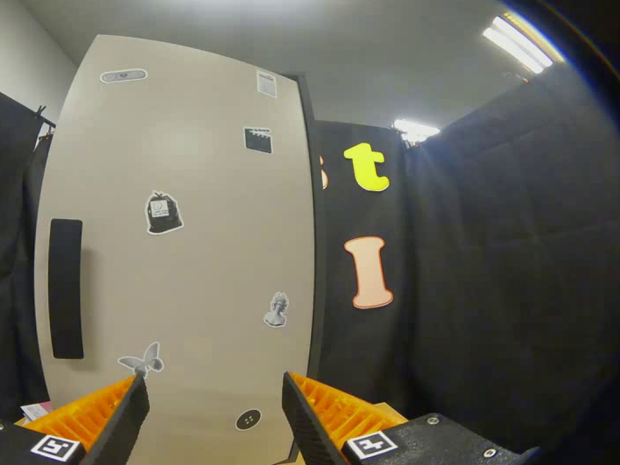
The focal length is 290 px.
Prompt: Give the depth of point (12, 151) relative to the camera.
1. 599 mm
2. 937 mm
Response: 1

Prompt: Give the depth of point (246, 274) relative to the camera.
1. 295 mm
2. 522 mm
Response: 1

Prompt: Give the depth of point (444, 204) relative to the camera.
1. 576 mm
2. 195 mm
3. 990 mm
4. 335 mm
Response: 3

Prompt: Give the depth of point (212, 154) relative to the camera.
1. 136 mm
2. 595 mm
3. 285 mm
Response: 3

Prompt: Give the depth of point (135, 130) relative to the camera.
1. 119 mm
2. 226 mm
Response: 2

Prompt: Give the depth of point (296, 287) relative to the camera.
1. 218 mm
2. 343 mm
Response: 2

